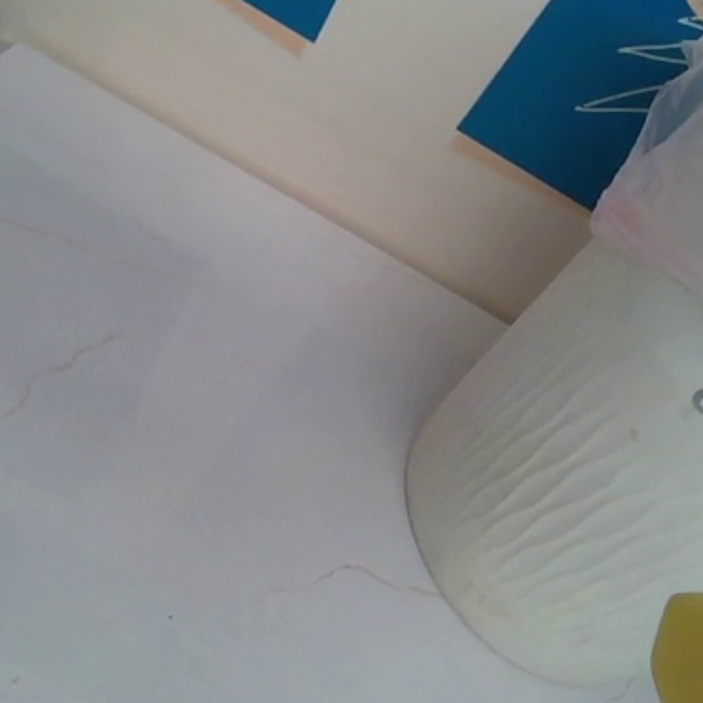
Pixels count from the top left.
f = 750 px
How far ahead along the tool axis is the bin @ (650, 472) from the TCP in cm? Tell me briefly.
Around 20.7 centimeters forward.
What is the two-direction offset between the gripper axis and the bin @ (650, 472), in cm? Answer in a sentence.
Move 16.6 centimeters to the right and 11.7 centimeters down.
